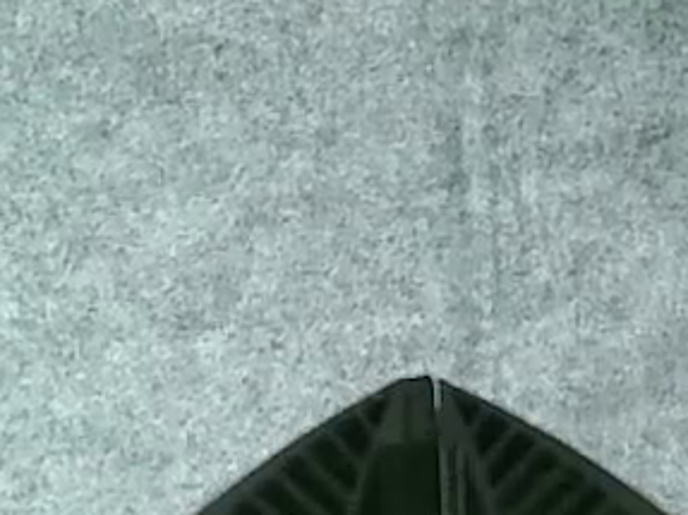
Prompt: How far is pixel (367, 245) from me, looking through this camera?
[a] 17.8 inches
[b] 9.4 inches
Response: [b]

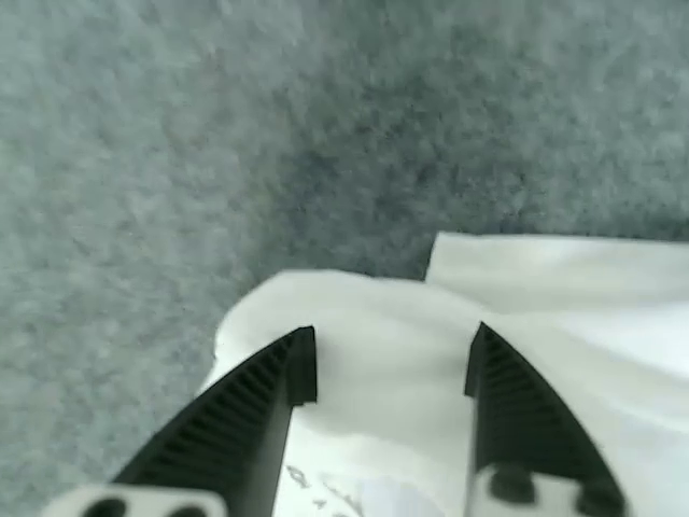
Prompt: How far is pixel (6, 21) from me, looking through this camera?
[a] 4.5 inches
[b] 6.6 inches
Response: [b]

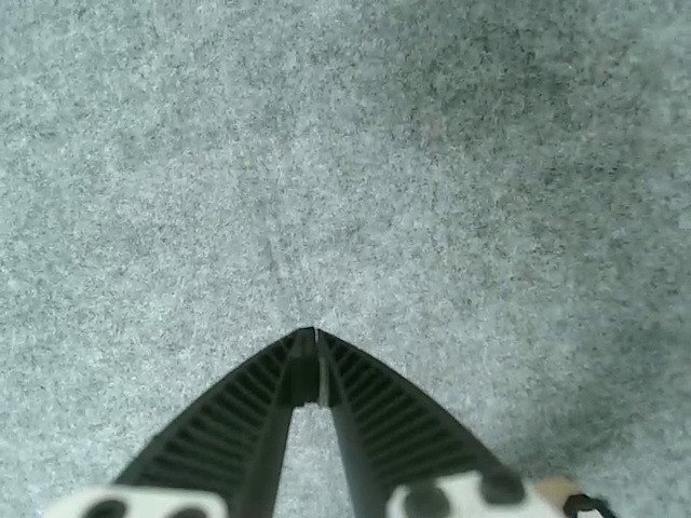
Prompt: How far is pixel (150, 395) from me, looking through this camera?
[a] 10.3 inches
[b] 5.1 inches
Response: [a]

